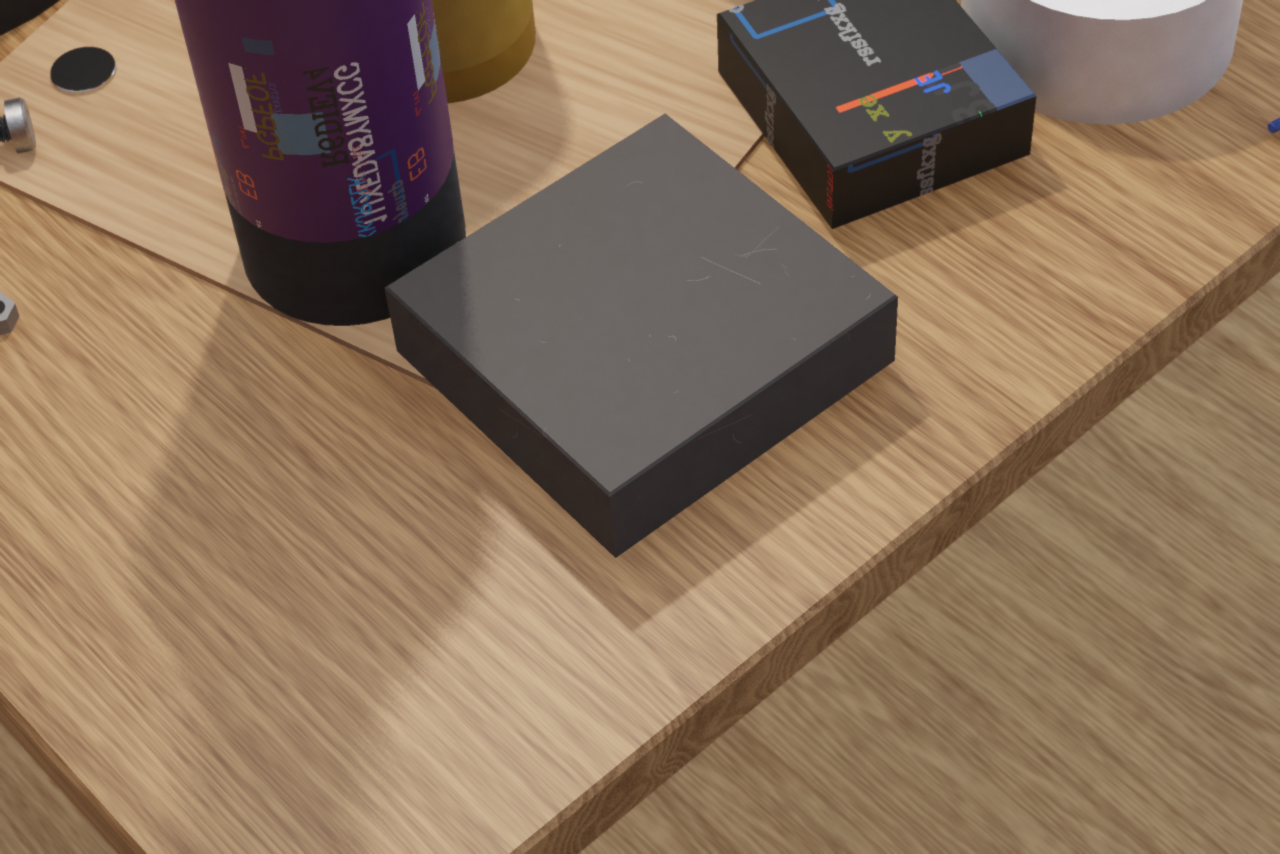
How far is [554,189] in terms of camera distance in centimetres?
78.1

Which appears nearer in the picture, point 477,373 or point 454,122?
point 477,373

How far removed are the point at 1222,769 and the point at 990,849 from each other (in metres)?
0.17

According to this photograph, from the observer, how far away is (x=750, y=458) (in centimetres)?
74.5

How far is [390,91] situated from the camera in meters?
0.72

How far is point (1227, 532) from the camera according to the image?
5.679 feet

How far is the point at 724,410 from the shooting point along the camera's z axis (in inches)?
28.33

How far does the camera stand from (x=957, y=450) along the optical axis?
0.75 metres

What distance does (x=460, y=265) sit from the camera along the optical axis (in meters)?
0.76

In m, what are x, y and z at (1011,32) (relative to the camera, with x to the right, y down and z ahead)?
(0.127, -0.135, 0.825)

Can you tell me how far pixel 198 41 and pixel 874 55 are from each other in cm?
23.6

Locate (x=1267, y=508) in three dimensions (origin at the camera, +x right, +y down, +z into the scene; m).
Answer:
(0.454, 0.059, 1.743)

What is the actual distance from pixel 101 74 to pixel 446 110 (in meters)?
0.17

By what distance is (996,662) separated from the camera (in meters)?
1.67

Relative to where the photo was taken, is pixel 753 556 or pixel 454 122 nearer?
pixel 753 556

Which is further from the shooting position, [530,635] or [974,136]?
[974,136]

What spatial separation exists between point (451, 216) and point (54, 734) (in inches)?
8.32
